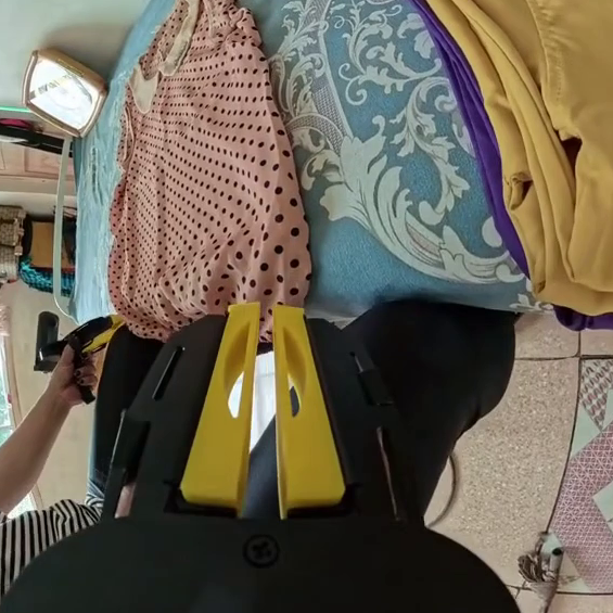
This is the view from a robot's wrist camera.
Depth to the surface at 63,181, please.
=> 121.2cm
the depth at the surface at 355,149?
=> 25.0cm
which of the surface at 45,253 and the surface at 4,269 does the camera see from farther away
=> The surface at 45,253
